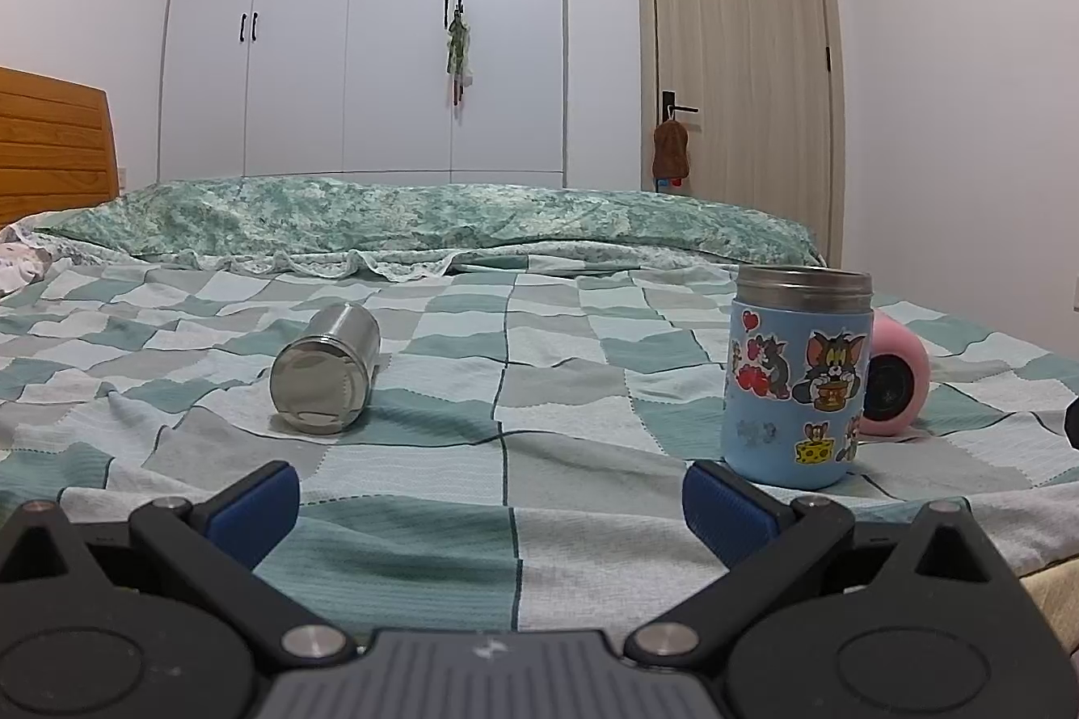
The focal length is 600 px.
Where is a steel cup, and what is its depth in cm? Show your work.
Pixel: (326, 366)
Opposite edges: (277, 356), (373, 379)
Apparent size = √((373 - 277)² + (379 - 356)²) = 99 px
True size ≈ 6.2 cm
Distance = focal length × true size / apparent size = 600 × 6.2 / 99 = 37.6 cm
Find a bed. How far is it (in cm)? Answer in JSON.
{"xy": [537, 554], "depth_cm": 22.3}
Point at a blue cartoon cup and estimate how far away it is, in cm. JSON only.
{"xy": [797, 380], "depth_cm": 26.6}
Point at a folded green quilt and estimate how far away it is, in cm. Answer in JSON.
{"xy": [415, 219], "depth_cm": 116.8}
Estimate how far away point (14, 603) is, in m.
0.05
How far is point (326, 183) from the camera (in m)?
1.33
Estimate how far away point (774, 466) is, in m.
0.28
